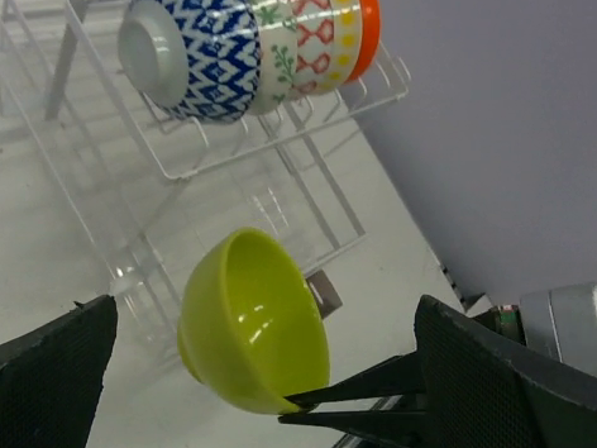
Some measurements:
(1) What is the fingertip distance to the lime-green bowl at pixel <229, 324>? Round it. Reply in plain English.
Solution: My estimate: 0.09 meters.
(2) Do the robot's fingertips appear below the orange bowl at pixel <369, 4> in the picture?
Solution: Yes.
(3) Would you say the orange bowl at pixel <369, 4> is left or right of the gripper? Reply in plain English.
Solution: The answer is right.
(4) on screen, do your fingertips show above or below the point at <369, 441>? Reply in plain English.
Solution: In the picture, the fingertips are above the point at <369, 441>.
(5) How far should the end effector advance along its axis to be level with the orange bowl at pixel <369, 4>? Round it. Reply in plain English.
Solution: Roughly 0.32 meters.
